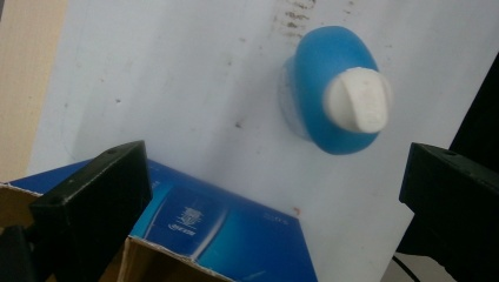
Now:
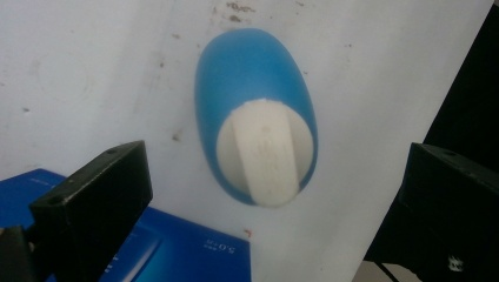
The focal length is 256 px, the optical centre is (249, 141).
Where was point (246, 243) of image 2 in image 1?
[296, 220]
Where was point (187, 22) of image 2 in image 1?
[252, 29]
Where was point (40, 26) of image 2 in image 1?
[135, 33]
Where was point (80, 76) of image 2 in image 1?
[163, 73]
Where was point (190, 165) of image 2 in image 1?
[249, 148]
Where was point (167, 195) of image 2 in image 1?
[228, 175]
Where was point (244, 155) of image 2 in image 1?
[353, 98]
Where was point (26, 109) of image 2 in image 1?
[118, 101]
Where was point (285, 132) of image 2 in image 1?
[378, 84]
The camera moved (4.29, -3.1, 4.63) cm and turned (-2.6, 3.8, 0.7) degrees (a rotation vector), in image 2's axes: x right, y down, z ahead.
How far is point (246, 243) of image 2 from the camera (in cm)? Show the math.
In image 1: (296, 220)
Lens distortion: small
Corrected for the turn = (296, 220) rotated by (2.6, -3.8, -0.7) degrees = (279, 206)
Shift in y = 206 - 243 = -37 px
Pixels from centre = 206 - 141 = 65 px
Depth = (focal length * move down - pixels from centre * move ahead) / shift = (256 * (-3.1) - 65 * 4.63) / (-37) = (-793.6 - 300.95) / (-37) = -1094.55 / (-37) = 29.6 cm
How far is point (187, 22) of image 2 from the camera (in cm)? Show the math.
In image 1: (252, 29)
Lens distortion: small
Corrected for the turn = (252, 29) rotated by (2.6, -3.8, -0.7) degrees = (233, 15)
Shift in x = 233 - 187 = 46 px
Pixels from centre = 233 - 249 = -16 px
Depth = (focal length * move right - pixels from centre * move ahead) / shift = (256 * 4.29 - (-16) * 4.63) / 46 = (1098.24 - (-74.08)) / 46 = 1172.32 / 46 = 25.5 cm
